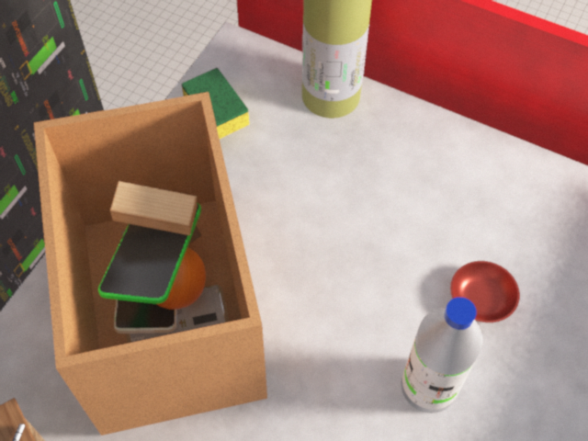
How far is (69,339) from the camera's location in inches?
32.49

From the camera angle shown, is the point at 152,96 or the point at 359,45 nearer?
the point at 359,45

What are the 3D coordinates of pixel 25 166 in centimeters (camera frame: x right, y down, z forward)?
(-51.9, -10.4, 159.3)

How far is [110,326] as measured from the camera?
1039mm

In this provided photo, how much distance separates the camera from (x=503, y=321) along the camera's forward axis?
41.29 inches

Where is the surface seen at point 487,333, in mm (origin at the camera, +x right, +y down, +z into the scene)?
(244, 142, 1040)

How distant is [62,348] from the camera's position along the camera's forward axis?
793 millimetres

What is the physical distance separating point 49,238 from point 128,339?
17.8cm

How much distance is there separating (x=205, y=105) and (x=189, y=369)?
11.83 inches

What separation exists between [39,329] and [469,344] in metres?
0.538

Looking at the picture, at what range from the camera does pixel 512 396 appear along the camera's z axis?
0.998m

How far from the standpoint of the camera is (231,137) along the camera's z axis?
1.195 m

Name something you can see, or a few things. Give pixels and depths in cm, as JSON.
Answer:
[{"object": "sponge", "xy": [221, 100], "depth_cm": 118.4}, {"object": "bottle", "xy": [442, 356], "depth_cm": 85.1}]

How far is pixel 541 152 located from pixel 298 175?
1.154ft

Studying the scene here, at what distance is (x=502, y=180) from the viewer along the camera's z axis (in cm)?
115.9

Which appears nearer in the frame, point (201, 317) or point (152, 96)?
point (201, 317)

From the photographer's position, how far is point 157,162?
1031 mm

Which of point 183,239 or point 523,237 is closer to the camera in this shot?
point 183,239
